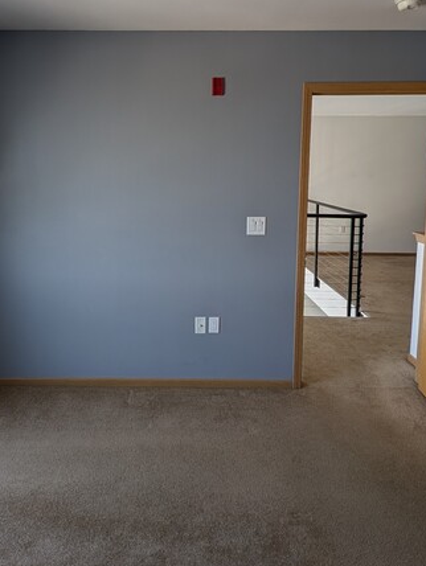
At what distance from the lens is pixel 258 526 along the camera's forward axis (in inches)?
82.5

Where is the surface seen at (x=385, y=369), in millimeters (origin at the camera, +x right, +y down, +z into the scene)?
(1277, 596, 3655)

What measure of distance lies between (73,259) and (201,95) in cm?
138

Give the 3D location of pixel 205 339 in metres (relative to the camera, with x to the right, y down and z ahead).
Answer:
(-0.07, 0.34, 3.12)

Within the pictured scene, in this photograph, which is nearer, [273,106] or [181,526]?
[181,526]

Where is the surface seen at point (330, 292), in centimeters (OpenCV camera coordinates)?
(139, 4, 567)

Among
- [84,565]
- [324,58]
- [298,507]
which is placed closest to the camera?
[84,565]

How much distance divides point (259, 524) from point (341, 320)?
2875 millimetres

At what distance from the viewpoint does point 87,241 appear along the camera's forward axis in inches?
113

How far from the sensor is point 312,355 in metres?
3.84

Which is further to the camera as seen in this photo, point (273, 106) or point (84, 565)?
point (273, 106)

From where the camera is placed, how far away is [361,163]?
747cm

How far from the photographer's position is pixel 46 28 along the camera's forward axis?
2.43 metres

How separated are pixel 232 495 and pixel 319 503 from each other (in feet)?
1.30

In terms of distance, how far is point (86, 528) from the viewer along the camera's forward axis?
2.01 metres

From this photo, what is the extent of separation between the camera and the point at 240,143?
279 centimetres

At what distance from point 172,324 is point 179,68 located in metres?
1.71

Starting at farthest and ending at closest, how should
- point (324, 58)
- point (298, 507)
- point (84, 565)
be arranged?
point (324, 58), point (298, 507), point (84, 565)

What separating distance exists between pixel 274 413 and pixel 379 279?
3.91m

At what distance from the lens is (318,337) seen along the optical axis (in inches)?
166

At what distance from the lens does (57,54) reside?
2511 mm

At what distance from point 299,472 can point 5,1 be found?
2.86m
